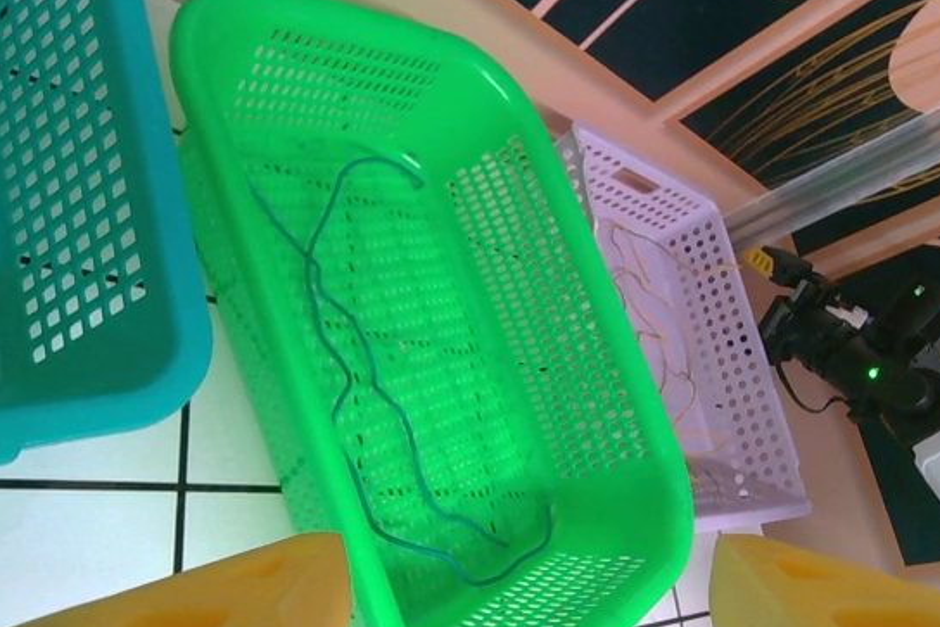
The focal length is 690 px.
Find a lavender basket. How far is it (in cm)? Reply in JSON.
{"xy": [740, 367], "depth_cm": 69.4}
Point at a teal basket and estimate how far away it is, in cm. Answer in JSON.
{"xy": [66, 158], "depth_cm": 27.5}
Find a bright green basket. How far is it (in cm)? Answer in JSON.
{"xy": [541, 228], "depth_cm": 48.6}
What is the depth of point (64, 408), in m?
0.201
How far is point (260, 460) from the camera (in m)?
0.349
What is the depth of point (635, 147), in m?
0.695
